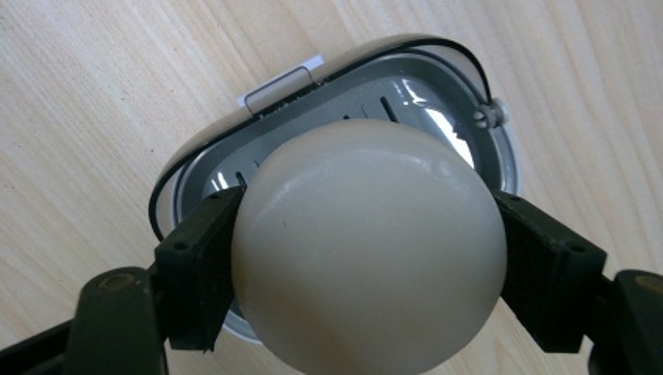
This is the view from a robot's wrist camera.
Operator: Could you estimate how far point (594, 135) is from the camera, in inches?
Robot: About 7 in.
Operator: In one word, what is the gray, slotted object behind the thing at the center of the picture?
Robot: Container
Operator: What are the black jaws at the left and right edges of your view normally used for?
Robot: Gripping and holding objects
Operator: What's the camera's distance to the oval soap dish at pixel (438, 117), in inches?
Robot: About 6 in.
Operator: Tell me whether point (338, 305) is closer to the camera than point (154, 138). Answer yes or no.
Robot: Yes.
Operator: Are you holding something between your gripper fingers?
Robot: Yes, you are holding a smooth, rounded, pale object between your fingers.
